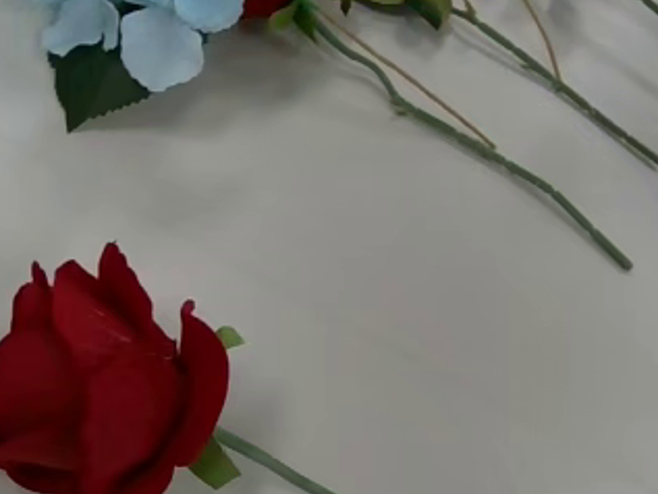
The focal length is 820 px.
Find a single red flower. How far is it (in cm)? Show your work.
Location: (96, 393)
Edge pixels: (10, 319), (190, 466)
Size in the image = √((190 - 10)² + (466 - 319)²) = 232 px
Actual size ≈ 7.2 cm
Distance from the camera = focal length × actual size / size in the image = 820 × 7.2 / 232 = 25.4 cm
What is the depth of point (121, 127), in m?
0.387
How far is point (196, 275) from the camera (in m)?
0.358
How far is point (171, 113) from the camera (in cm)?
40.5
